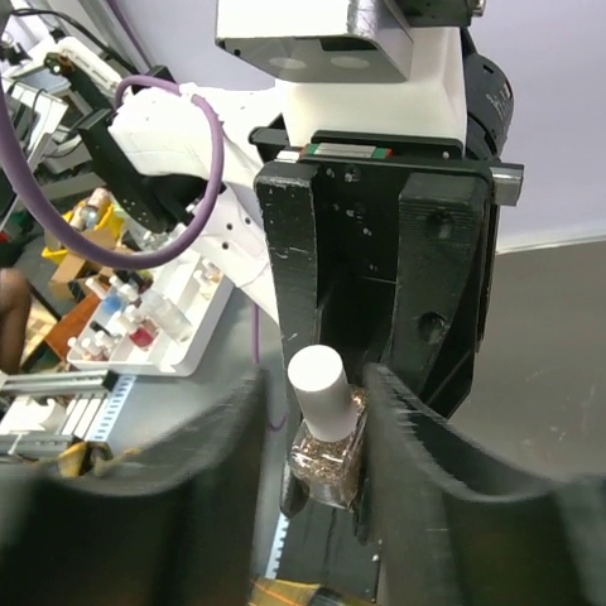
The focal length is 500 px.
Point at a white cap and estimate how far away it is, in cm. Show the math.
Position in the image: (318, 379)
Edge pixels: (298, 401), (348, 386)
Span in the image = sqrt((348 - 298)**2 + (401 - 386)**2) = 52 px
Actual span ~ 1.5 cm
Distance = focal length * actual span / span in the image = 500 * 1.5 / 52 = 14.4 cm
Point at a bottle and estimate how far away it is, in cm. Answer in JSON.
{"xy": [328, 441], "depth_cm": 15.6}
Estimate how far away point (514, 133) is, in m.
0.650
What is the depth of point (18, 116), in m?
0.615
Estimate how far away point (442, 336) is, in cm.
15.2
